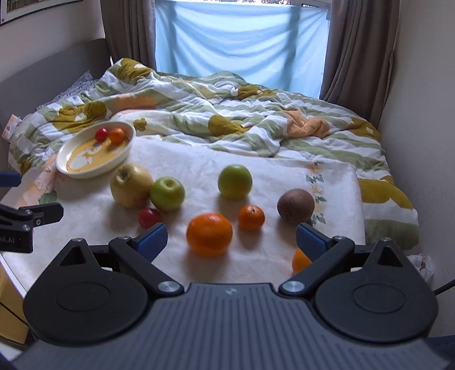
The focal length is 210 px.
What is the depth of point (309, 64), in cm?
124.2
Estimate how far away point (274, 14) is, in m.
1.073
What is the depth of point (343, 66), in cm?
101.7
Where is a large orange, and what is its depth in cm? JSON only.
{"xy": [209, 231], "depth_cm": 23.4}
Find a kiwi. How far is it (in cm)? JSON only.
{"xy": [296, 204], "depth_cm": 27.5}
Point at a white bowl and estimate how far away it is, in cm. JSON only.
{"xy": [87, 134], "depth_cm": 42.5}
